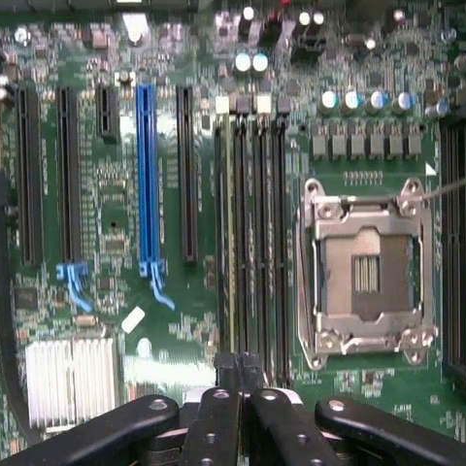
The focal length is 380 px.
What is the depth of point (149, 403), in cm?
10.1
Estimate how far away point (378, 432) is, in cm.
9.0
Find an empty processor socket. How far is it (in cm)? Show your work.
Location: (368, 274)
Edge pixels: (360, 196), (367, 352)
Size in pixels = sqrt((367 - 360)^2 + (352 - 196)^2) = 156 px
Real size ≈ 8.4 cm
Depth = focal length * real size / size in pixels = 380 * 8.4 / 156 = 20.5 cm
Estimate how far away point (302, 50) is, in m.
0.197
